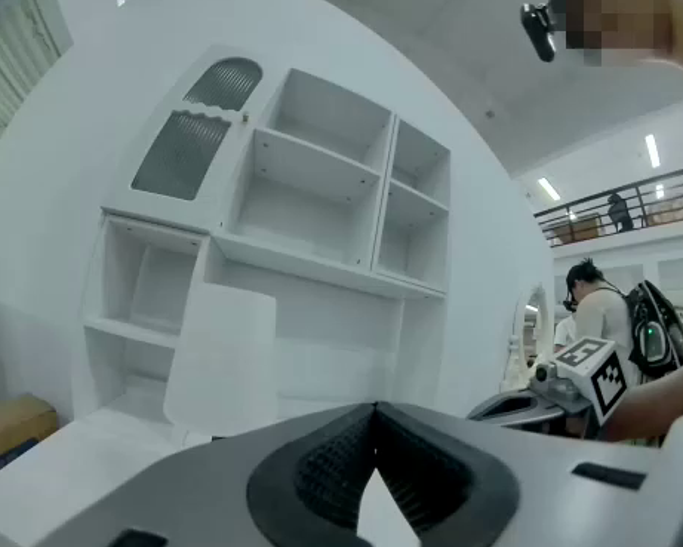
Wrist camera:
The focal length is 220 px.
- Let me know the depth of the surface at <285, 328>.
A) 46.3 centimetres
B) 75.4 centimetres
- B
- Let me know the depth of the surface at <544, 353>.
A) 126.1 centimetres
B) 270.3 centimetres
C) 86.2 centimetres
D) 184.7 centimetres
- A
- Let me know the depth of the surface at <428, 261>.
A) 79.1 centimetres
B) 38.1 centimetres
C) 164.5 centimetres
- A
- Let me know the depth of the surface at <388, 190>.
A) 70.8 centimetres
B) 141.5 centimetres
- A
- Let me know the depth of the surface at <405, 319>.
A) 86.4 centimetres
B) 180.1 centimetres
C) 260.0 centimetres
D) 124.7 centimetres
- A
